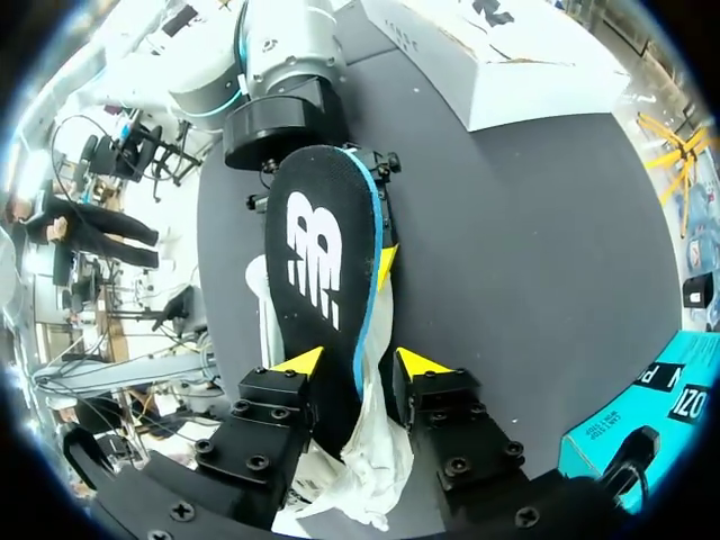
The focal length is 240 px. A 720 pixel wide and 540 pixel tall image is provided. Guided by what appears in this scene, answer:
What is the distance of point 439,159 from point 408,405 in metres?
0.223

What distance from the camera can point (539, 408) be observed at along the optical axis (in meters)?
0.157

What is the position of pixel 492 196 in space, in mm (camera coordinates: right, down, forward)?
(126, -67, 200)

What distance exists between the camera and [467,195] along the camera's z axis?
20.7cm

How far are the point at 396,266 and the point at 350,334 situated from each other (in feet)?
0.407

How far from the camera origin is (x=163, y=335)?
0.828 metres

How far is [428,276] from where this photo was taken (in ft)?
0.690

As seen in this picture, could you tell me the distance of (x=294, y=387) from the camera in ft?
0.254

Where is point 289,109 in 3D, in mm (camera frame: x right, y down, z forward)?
(-43, -92, 115)

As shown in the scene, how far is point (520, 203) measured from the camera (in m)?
0.190

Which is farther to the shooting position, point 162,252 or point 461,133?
point 162,252

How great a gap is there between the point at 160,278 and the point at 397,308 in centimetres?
225.5

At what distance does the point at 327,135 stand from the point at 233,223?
213mm

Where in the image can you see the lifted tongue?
[323,253]

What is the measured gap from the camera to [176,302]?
79.9 cm

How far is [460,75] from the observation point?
0.155 metres

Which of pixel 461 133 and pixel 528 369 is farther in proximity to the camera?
pixel 461 133

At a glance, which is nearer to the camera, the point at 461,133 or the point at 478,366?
the point at 478,366
